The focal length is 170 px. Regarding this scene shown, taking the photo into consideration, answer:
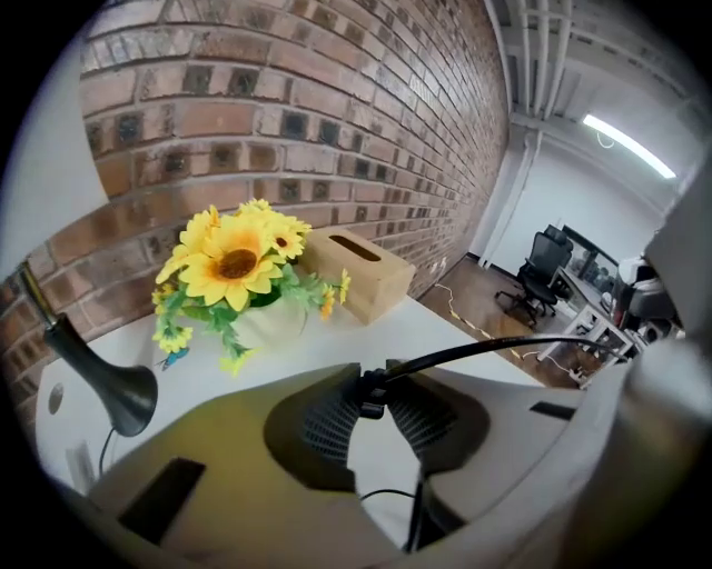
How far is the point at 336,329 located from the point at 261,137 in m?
0.333

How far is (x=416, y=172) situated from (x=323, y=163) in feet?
1.289

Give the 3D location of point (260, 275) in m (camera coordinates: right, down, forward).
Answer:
(-0.083, -0.003, 0.116)

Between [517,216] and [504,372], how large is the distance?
3120 millimetres

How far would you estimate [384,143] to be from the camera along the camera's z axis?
1.229 ft

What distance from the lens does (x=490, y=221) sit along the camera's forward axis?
2.475m

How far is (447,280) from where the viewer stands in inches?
79.60

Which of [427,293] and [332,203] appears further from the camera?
[427,293]

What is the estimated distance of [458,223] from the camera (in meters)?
1.395

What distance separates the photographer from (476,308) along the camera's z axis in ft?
5.462

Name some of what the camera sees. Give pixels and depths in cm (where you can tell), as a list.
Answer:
- small white block (79, 467)
- small black plug (368, 392)
- white table (424, 323): 29.4 cm

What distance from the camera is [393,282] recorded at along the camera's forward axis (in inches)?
10.22

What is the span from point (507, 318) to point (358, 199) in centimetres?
215.5

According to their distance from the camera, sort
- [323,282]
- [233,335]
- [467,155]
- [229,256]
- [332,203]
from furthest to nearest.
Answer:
[467,155] > [332,203] > [323,282] > [229,256] > [233,335]

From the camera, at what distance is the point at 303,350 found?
0.678ft

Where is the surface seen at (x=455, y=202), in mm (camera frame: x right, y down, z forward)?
(604, -530, 1037)

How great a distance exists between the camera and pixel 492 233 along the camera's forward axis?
8.232 feet

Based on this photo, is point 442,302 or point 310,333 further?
point 442,302
